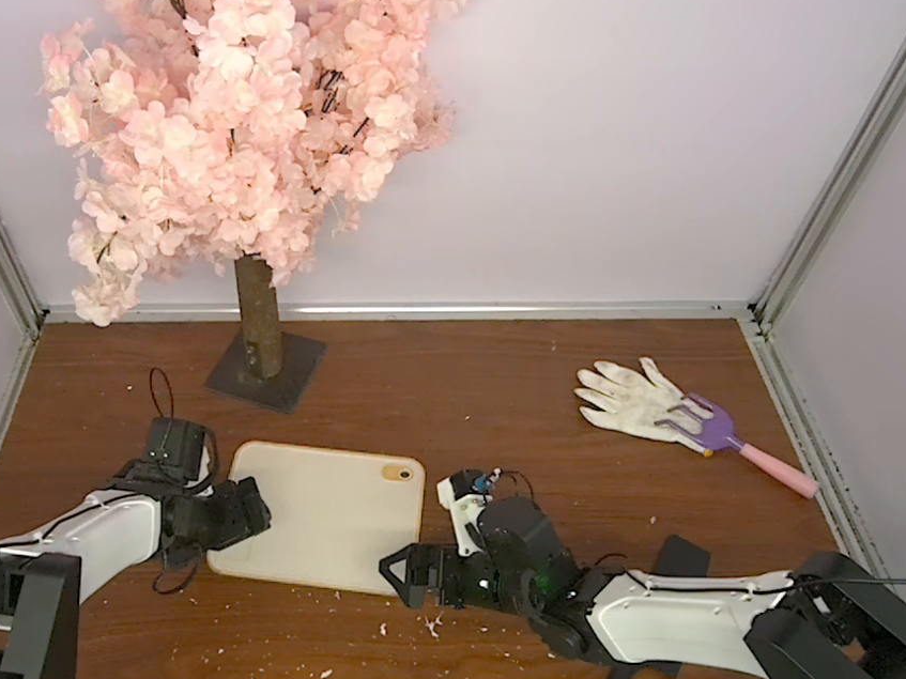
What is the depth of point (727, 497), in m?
1.02
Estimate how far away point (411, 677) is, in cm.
87.3
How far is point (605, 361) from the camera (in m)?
1.16
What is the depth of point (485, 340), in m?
1.22
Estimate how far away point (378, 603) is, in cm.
92.3
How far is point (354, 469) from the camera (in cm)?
106.6
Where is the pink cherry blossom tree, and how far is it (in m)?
(225, 150), 0.658 m
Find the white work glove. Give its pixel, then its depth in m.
(616, 399), 1.122 m
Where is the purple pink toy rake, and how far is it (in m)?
(718, 433), 1.068 m
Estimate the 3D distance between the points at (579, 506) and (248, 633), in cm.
45.2
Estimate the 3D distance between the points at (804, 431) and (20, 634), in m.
1.08
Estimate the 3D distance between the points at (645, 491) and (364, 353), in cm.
44.9
